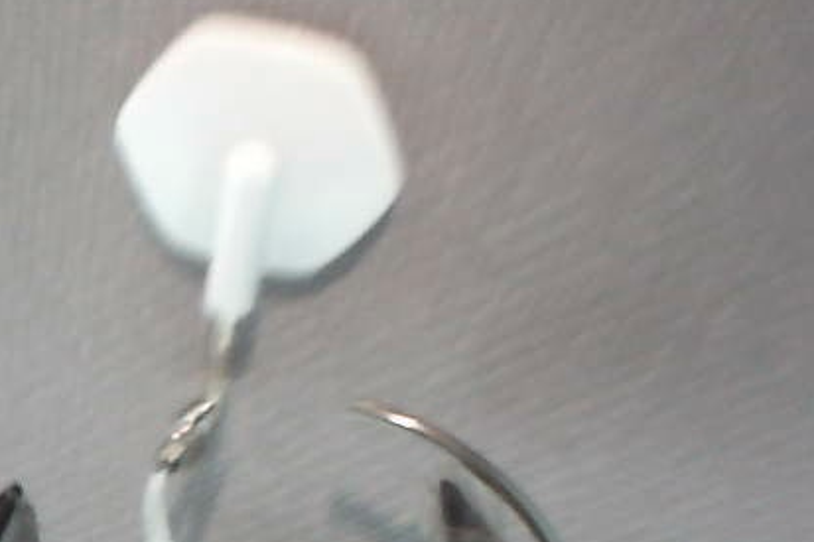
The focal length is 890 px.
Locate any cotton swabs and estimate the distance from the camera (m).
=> I can't spot any cotton swabs.
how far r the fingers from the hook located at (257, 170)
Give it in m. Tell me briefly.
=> 0.034 meters in a straight line.
